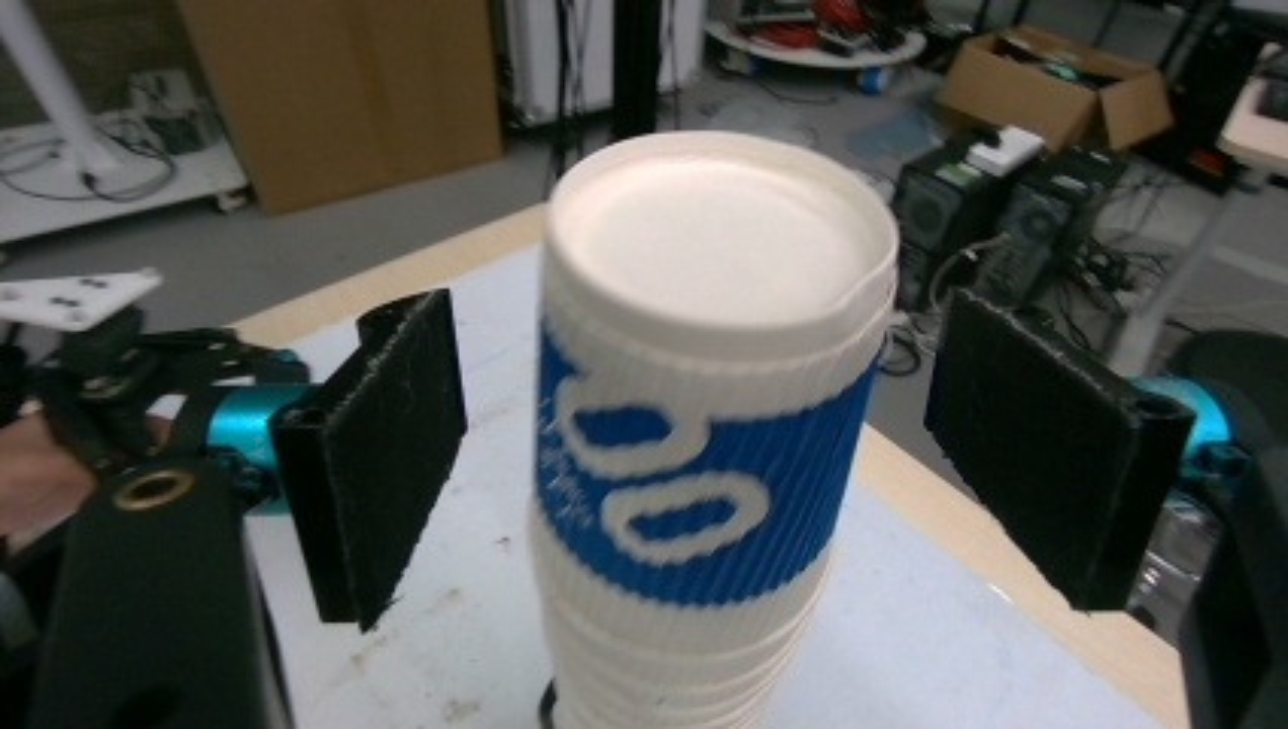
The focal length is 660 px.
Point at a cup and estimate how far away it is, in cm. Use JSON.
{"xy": [721, 247], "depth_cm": 10.9}
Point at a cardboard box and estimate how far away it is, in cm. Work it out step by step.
Pixel: (1107, 110)
Opposite edges: (956, 59), (1164, 128)
Span in the image = √((1164 - 956)² + (128 - 59)²) = 219 px
True span ≈ 72.1 cm
Depth = focal length · true span / span in the image = 660 · 72.1 / 219 = 217.3 cm
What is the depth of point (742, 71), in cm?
286.0
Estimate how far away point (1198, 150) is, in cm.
227.5
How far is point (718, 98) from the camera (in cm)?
264.5
